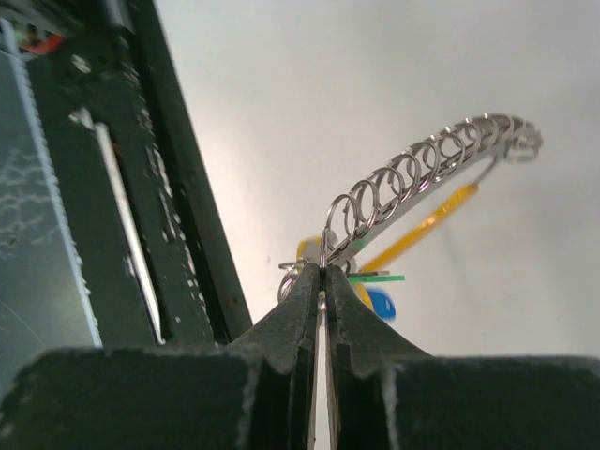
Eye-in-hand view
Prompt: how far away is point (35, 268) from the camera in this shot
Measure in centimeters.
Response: 44.0 cm

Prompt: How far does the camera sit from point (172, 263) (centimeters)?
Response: 40.9 cm

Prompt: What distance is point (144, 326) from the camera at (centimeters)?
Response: 41.4 cm

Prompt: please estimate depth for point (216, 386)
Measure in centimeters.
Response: 3.2 cm

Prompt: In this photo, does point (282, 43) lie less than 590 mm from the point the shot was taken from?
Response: Yes

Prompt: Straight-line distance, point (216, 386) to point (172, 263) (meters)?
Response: 0.396 m

